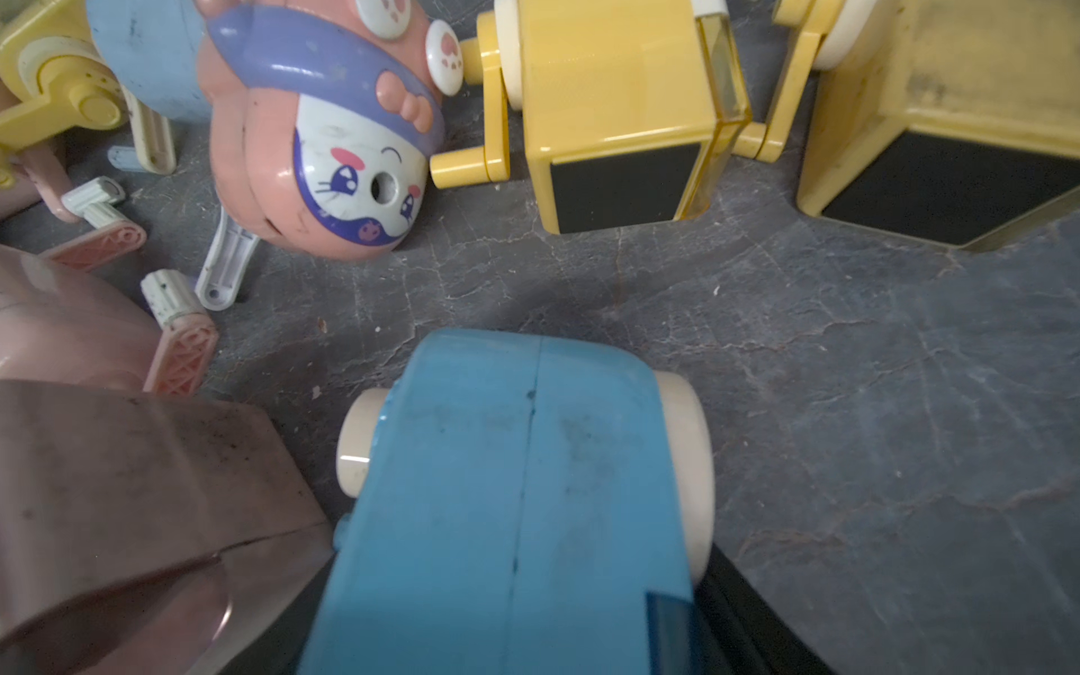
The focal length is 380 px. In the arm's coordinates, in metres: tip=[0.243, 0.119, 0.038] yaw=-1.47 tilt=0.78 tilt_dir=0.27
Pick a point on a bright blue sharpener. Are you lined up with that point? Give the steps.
Bright blue sharpener: at (514, 498)
Spot straight below the gripper: (534, 546)
Gap right in the image: about 0.002 m
Gap up in the image: about 0.014 m
Image right, in the arm's axes = (cos(yaw), sin(yaw)) = (cos(-1.47), sin(-1.47)) = (0.101, -0.995)
Image up, in the arm's axes = (-sin(yaw), cos(yaw)) = (0.995, 0.101)
Move = gap right * image right + gap up * image up = 0.002 * (0.101, -0.995) + 0.014 * (0.995, 0.101) = (0.014, -0.001) m
New position = tip + move = (0.243, 0.119) + (0.014, -0.001) = (0.257, 0.118) m
Distance to move = sqrt(0.014^2 + (-0.001)^2) = 0.014 m
Lined up (within 0.02 m)? 0.014 < 0.02, so yes
